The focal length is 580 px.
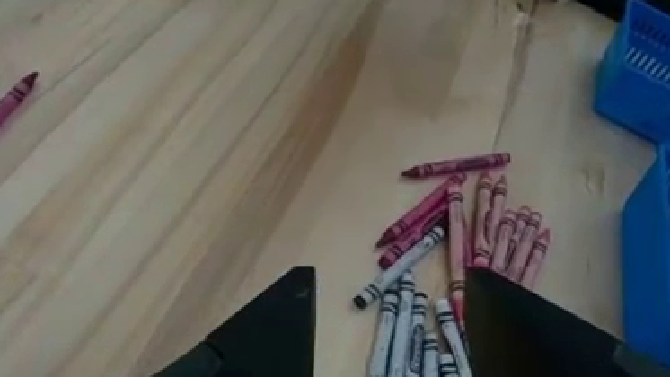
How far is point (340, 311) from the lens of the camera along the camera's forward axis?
325 millimetres

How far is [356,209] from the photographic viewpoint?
0.371m

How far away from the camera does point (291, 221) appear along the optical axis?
35.2cm

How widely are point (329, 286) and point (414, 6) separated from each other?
0.298 m

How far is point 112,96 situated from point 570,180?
0.333m

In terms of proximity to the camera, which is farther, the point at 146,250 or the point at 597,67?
the point at 597,67

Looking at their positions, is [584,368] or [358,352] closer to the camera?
[584,368]

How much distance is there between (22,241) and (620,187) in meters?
0.415

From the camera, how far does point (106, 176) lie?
0.337 metres

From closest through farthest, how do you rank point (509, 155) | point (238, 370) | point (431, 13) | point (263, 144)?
point (238, 370) → point (263, 144) → point (509, 155) → point (431, 13)

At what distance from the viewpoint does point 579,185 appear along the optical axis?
44.0cm

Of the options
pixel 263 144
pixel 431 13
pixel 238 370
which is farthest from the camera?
pixel 431 13

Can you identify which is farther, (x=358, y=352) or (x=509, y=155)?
(x=509, y=155)

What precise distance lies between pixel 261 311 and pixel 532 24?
54.5 centimetres

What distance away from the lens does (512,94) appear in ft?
1.592

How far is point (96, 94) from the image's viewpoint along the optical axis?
36.9cm

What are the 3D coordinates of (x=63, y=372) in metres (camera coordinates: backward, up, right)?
(-0.269, -0.086, -0.126)

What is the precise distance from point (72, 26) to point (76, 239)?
0.555 ft

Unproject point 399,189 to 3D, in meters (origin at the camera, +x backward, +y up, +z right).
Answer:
(-0.389, -0.001, 0.043)

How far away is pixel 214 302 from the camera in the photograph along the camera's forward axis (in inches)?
12.16

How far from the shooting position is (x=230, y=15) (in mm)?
448

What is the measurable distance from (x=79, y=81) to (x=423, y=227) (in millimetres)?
237

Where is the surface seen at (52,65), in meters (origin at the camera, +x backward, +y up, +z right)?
(-0.373, 0.079, -0.180)
